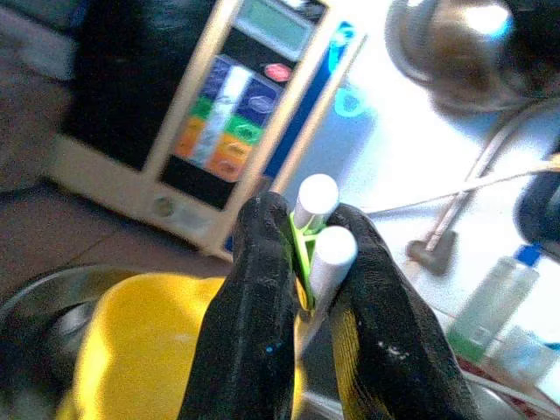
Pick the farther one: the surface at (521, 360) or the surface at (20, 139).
surface at (521, 360)
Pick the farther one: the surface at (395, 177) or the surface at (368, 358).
surface at (395, 177)
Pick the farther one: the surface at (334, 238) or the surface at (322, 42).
surface at (322, 42)
